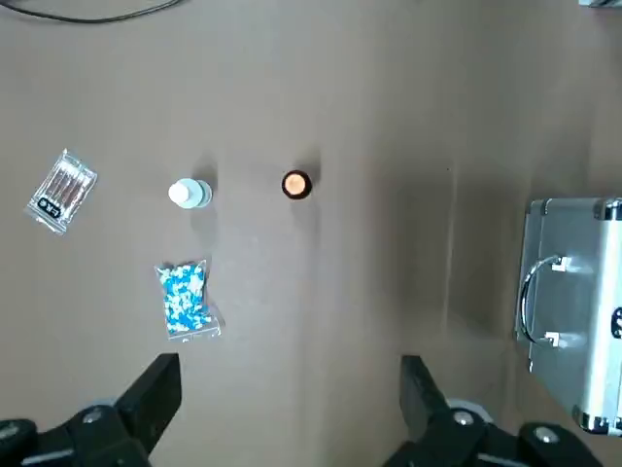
Q1. What's the range from the camera to the surface at (136, 143)? (Unit: millimetres) Write numbers in words.
A1. Six hundred thirty-six millimetres.

Q2. Which lies at a shorter distance from the camera: the surface at (446, 408) or the kit at pixel (572, 330)?
A2. The surface at (446, 408).

Q3. Give the depth of the surface at (192, 386) relative to the camera. (Unit: millimetres) Write numbers in words.
A3. Six hundred eighty millimetres.

Q4. Could you estimate how far the surface at (110, 299) is from the camera? (Unit: millimetres) Write numbers in words.
A4. Six hundred sixty-four millimetres.

Q5. Quick one: depth of the surface at (601, 215)? (Unit: millimetres) Write numbers in words.
A5. Three hundred ninety-four millimetres.

Q6. Depth to the surface at (329, 322), please. (Unit: millimetres) Write numbers in words.
A6. Six hundred sixty-five millimetres.

Q7. dist the surface at (601, 215) to the kit at pixel (572, 330)? (Unit: millimetres) Write numbers in words.
A7. One hundred forty millimetres.

Q8. what depth is the surface at (471, 402) at
(Unit: millimetres) Write numbers in words.
A8. Six hundred seventy-eight millimetres.

